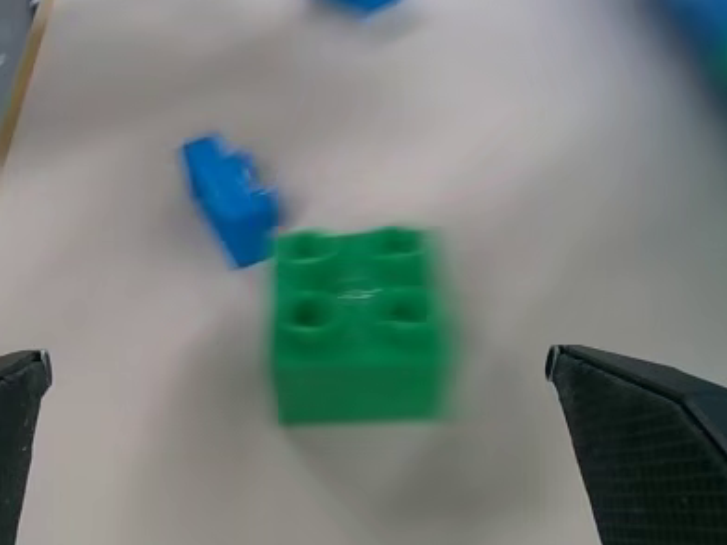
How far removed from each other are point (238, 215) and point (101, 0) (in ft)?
0.52

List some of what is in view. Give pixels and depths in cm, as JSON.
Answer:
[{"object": "green block", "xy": [360, 321], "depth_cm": 13.5}]

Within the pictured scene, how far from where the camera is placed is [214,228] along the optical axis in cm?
17.3

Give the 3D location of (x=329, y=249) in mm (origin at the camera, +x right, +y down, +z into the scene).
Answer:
(-7, -5, 146)

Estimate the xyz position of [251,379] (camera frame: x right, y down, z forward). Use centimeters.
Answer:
(-2.3, 2.2, 15.1)

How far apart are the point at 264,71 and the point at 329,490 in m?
0.15

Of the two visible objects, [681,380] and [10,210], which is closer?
[681,380]

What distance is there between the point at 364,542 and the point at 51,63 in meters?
0.20

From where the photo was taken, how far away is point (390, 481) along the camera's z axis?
0.438 feet

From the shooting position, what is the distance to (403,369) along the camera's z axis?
13.1 cm

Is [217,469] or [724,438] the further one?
[217,469]

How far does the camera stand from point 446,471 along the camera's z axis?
13.4 cm

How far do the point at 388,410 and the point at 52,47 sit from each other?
19.0 centimetres

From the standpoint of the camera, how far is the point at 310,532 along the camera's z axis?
126mm

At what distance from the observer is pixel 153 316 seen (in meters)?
0.16

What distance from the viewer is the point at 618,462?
0.09 m

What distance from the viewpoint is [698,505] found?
2.89 inches

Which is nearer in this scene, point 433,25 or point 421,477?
point 421,477
